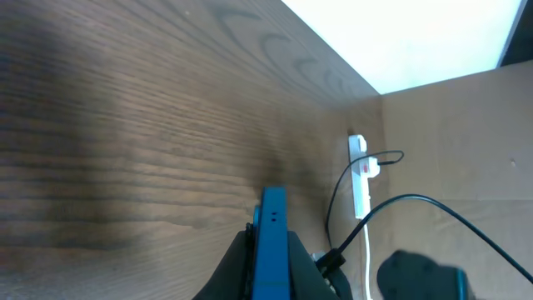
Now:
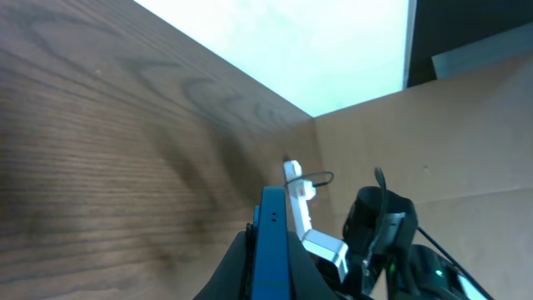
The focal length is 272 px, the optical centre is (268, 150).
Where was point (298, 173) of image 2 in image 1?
[363, 149]
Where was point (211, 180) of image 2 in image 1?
[279, 140]
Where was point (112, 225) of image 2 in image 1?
[191, 166]
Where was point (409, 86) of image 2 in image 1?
[503, 64]
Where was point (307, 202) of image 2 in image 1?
[369, 180]
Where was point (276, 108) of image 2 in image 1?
[345, 78]
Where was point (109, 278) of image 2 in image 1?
[186, 215]
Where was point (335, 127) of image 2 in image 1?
[404, 107]
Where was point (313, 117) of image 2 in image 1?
[381, 94]
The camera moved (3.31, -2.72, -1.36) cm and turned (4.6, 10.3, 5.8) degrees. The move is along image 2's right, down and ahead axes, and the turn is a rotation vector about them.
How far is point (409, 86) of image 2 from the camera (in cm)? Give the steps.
In image 1: (503, 64)
Lens distortion: small
Corrected for the turn = (503, 64) rotated by (-4.6, -10.3, -5.8) degrees = (417, 78)
Disparity in x = 417 - 409 = 8 px, too small to triangulate
Depth ~ 98.5 cm
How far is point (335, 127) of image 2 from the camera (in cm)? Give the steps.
In image 1: (404, 107)
Lens distortion: small
Corrected for the turn = (404, 107) rotated by (-4.6, -10.3, -5.8) degrees = (343, 121)
Disparity in x = 343 - 335 = 8 px, too small to triangulate
Depth ~ 111.1 cm
